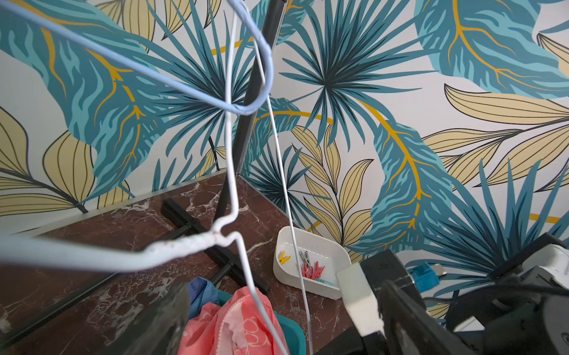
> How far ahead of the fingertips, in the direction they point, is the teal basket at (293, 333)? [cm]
14.8 centimeters
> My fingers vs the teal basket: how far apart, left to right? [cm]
1.8 centimeters right
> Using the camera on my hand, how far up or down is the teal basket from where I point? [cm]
33.1 centimeters down
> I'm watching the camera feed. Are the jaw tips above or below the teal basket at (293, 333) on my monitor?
above
